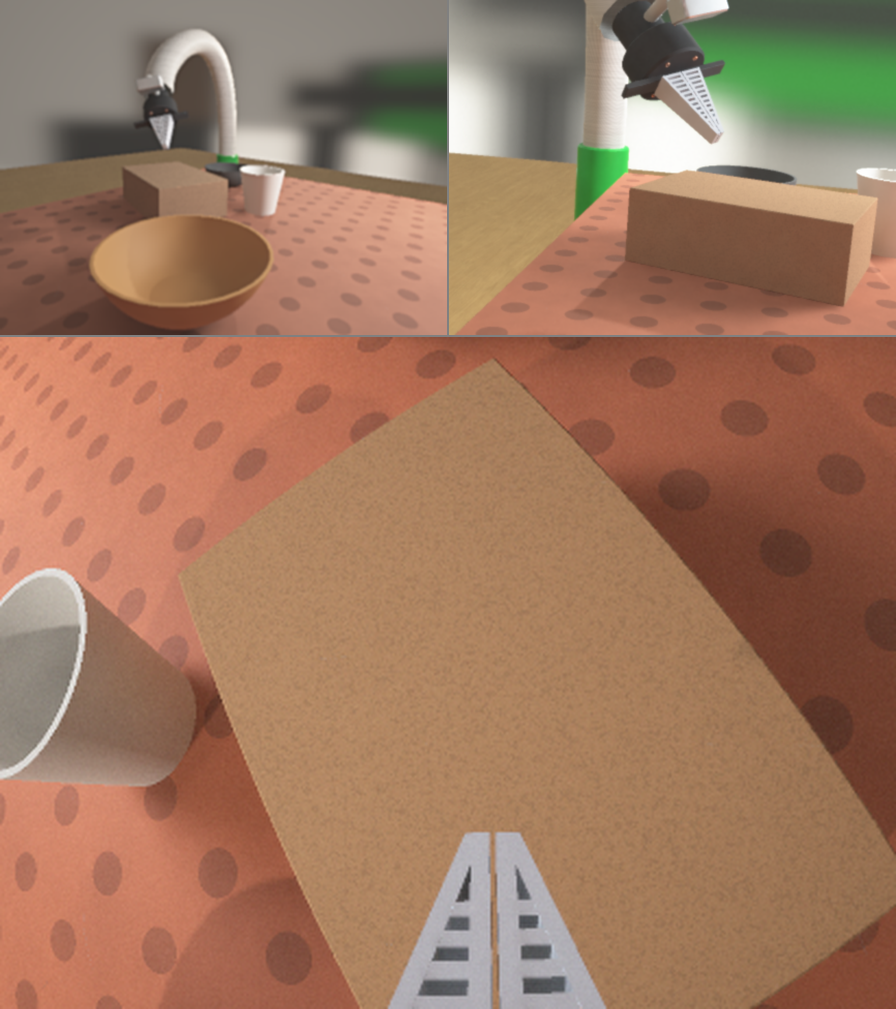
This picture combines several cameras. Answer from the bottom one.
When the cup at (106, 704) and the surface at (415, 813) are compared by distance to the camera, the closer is the surface at (415, 813).
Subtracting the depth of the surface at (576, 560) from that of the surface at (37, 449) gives 24.3cm.
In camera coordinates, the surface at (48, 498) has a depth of 38.1cm.
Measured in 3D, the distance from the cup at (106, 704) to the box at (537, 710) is 15.5cm.
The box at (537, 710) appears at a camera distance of 15.9cm.
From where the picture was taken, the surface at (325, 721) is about 17.6cm away.
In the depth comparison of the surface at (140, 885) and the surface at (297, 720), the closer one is the surface at (297, 720).
